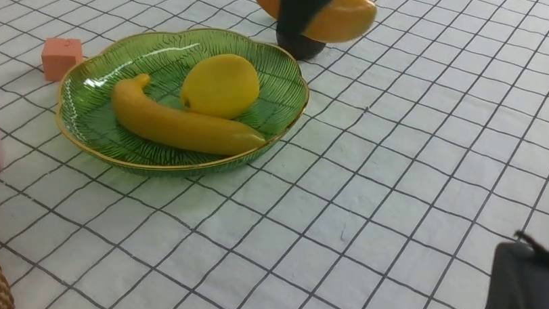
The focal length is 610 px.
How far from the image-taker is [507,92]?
0.691 metres

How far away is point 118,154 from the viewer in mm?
586

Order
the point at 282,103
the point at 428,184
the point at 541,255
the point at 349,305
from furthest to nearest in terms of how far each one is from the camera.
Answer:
the point at 282,103 > the point at 428,184 > the point at 349,305 > the point at 541,255

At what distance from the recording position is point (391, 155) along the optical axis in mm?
601

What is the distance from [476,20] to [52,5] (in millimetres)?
573

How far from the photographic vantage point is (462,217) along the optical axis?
53.8 cm

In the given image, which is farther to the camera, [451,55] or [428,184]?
[451,55]

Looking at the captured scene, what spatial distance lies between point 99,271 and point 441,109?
0.390 meters

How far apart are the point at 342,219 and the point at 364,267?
2.14 inches

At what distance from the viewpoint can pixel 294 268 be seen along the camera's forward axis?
0.493 metres

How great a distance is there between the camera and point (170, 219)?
1.744ft

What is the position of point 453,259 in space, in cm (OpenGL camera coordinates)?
(14.7, -8.6, -50.3)

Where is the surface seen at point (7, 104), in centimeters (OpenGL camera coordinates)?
(-27.9, 5.3, -65.5)

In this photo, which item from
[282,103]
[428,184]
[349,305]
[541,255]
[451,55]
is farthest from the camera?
[451,55]

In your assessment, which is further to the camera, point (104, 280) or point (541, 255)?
point (104, 280)

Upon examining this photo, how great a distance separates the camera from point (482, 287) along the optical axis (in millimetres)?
480

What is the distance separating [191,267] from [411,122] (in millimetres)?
288

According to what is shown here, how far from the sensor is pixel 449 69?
2.384 ft

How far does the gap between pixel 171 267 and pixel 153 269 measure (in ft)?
0.046

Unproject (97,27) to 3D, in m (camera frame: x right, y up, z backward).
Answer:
(-0.224, 0.162, -0.785)

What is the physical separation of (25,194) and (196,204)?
0.497ft

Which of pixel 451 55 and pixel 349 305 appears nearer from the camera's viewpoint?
pixel 349 305

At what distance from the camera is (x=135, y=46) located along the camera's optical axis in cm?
68.4
